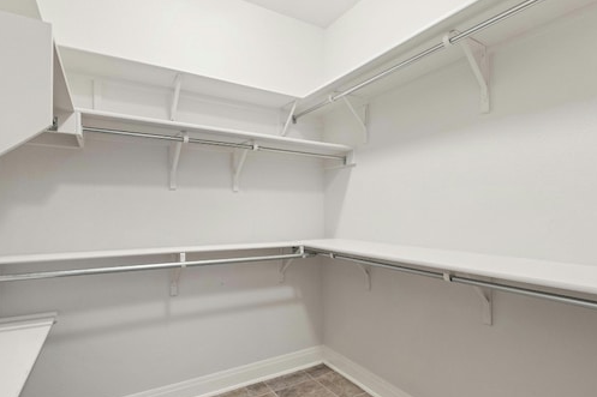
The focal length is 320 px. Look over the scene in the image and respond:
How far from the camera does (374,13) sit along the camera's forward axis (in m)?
2.46

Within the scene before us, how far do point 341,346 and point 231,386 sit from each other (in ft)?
3.03

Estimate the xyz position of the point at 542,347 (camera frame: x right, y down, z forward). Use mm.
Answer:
(1100, 676, 1435)

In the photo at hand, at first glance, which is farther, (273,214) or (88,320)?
(273,214)

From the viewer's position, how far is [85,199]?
1.94 metres

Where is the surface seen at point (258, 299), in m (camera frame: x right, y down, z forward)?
(-0.31, 0.80, 2.51)

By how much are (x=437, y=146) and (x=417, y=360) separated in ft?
4.35

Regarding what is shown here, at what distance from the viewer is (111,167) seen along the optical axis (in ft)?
6.63

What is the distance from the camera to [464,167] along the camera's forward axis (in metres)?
1.79

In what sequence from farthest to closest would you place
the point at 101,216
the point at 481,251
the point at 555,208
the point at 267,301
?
1. the point at 267,301
2. the point at 101,216
3. the point at 481,251
4. the point at 555,208

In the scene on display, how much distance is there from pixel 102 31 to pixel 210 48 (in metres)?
0.67

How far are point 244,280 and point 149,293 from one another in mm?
670

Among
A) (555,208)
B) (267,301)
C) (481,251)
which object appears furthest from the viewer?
(267,301)

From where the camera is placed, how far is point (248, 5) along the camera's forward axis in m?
2.57

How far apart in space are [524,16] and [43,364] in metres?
2.99

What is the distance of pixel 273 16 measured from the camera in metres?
2.70

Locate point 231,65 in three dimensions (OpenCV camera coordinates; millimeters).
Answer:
(-502, -984, 2467)

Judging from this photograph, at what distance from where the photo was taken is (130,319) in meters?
2.04

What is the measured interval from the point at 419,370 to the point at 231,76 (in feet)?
7.87

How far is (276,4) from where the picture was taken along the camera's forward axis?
2613 mm

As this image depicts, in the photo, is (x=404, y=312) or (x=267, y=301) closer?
(x=404, y=312)

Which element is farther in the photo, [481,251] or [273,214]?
[273,214]

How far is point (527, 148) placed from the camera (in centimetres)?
152
